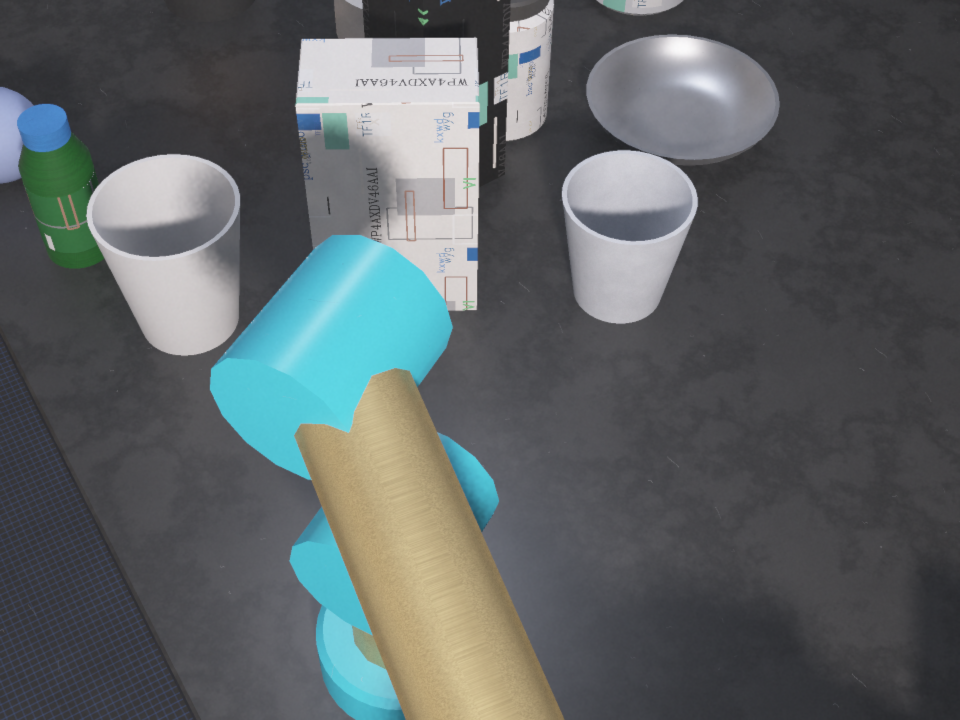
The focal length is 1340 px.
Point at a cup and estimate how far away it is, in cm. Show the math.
Position in the image: (168, 224)
Edge pixels: (163, 155), (163, 351)
Span in the image = 351 - 155 = 196 px
Physical span ≈ 12.3 cm
Distance = focal length × physical span / span in the image = 1340 × 12.3 / 196 = 84.1 cm
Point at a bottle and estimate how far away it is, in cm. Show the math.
Position in the image: (58, 185)
Edge pixels: (35, 105), (89, 265)
Span in the image = √((89 - 35)² + (265 - 105)²) = 169 px
Physical span ≈ 11.5 cm
Distance = focal length × physical span / span in the image = 1340 × 11.5 / 169 = 91.2 cm
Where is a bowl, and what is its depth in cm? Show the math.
Position in the image: (682, 98)
Edge pixels: (592, 69), (771, 126)
Span in the image = √((771 - 592)² + (126 - 69)²) = 188 px
Physical span ≈ 13.8 cm
Distance = focal length × physical span / span in the image = 1340 × 13.8 / 188 = 98.4 cm
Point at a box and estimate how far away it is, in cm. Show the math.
Position in the image: (395, 150)
Edge pixels: (304, 174), (478, 174)
Span in the image = 478 - 304 = 174 px
Physical span ≈ 10.2 cm
Distance = focal length × physical span / span in the image = 1340 × 10.2 / 174 = 78.6 cm
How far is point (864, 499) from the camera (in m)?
0.792
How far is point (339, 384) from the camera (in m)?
0.505
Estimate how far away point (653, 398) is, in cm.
83.8
